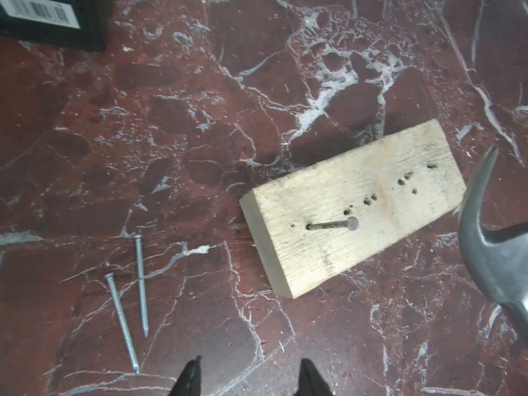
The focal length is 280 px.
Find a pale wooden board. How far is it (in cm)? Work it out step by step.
Pixel: (303, 256)
Endpoints: (336, 156), (375, 253)
Span in pixels = √((375 - 336)² + (253 - 156)²) = 105 px
Actual span ≈ 7.8 cm
Depth = focal length × actual span / span in pixels = 280 × 7.8 / 105 = 20.8 cm
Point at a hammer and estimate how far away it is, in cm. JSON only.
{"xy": [515, 258], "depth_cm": 14.4}
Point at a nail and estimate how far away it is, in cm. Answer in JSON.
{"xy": [109, 277], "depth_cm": 19.7}
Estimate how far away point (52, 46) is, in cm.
21.5
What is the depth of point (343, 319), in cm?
24.7
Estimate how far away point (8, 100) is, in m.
0.201
